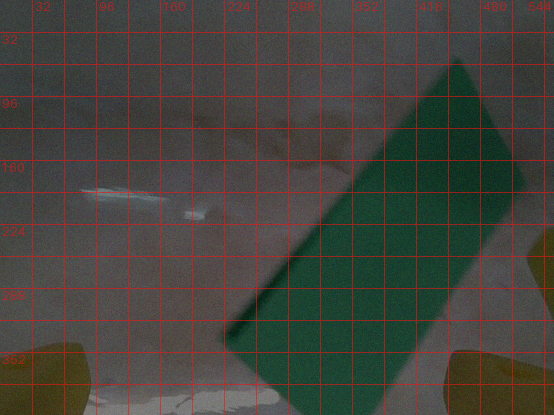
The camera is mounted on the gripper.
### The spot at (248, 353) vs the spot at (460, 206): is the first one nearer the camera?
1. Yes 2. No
1.

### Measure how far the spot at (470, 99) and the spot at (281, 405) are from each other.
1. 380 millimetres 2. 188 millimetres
2.

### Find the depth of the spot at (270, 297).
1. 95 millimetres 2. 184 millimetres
2.

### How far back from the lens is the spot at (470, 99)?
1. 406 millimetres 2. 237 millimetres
2.

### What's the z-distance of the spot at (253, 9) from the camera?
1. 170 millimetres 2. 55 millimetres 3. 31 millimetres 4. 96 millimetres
1.

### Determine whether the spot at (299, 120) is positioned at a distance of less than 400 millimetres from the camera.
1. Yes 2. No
1.

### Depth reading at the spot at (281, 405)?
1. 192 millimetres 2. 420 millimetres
1.

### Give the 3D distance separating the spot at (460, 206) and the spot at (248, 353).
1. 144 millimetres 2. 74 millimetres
1.

